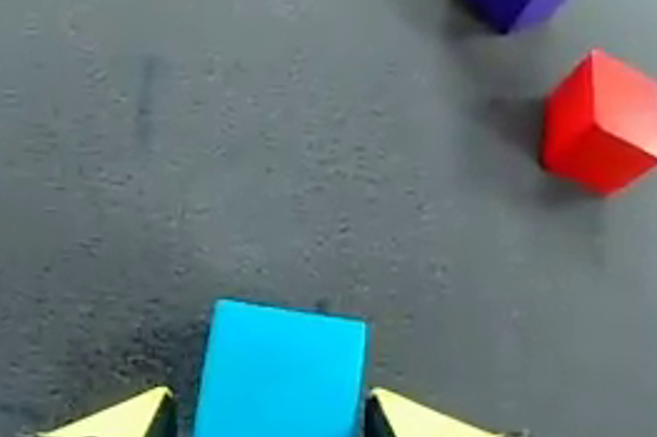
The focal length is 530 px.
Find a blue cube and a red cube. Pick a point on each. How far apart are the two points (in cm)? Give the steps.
Blue cube: pixel (281, 380), depth ≈ 9.4 cm
Red cube: pixel (603, 113), depth ≈ 12.8 cm
Difference across the image ≈ 11.1 cm
Depth difference = 12.8 - 9.4 = 3.4 cm
Total distance = √(difference across the image² + depth difference²) = √(11.1² + 3.4²) = 11.6 cm
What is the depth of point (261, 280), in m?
0.133
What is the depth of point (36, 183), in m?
0.136
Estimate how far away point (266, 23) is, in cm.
16.2
